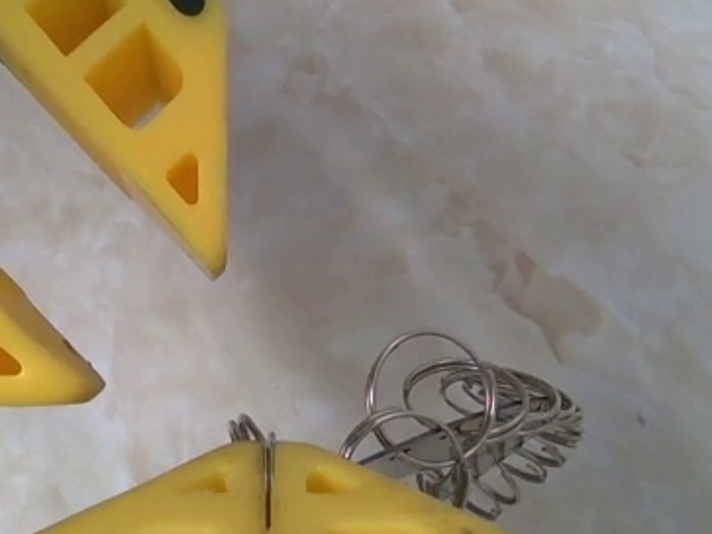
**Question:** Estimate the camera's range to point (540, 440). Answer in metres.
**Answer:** ~0.273 m

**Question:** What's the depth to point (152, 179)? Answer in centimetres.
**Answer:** ~9.8 cm

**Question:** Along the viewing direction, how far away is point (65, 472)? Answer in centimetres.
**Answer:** ~26.5 cm

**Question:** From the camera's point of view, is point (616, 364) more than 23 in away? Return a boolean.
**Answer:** false

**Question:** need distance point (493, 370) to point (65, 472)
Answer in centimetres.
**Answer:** ~15.2 cm

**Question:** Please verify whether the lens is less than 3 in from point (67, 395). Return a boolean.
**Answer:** false

